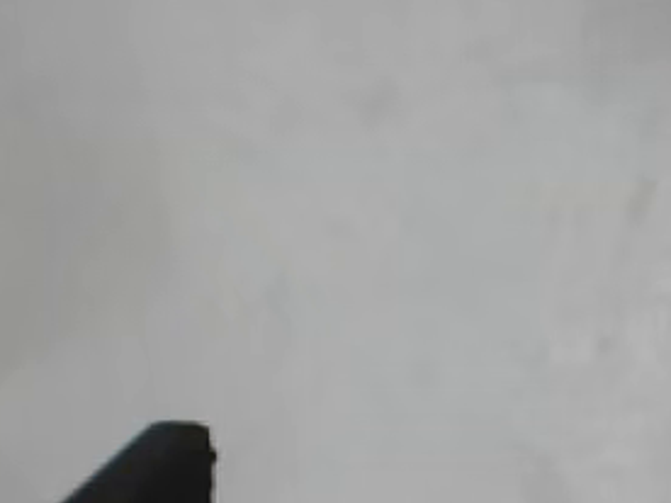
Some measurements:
**how far apart the spot at pixel (458, 86) and the spot at pixel (465, 338)
[inches]**
About 2.3 inches, straight-line.

**How far do you reckon the spot at pixel (266, 86) is from the spot at pixel (373, 20)? [inches]**
1.3 inches or so.

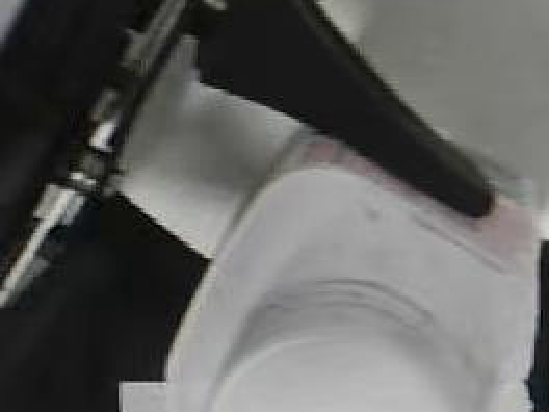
**how far apart the spot at pixel (535, 200) and the spot at pixel (213, 329)
[inches]**
About 4.4 inches, straight-line.

**How far do you reckon the spot at pixel (525, 271) is from the spot at pixel (208, 17)? [inches]**
2.8 inches or so.

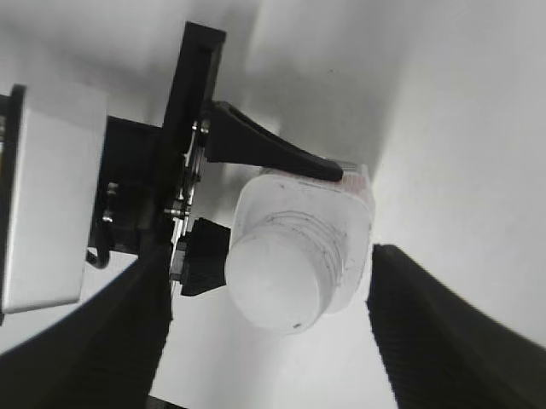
**how far apart the spot at pixel (356, 190) and the cap at (278, 277)
[inches]**
About 2.4 inches, straight-line.

**How far do you reckon the spot at pixel (466, 37) is from the spot at pixel (43, 246)? [inches]**
8.8 inches or so.

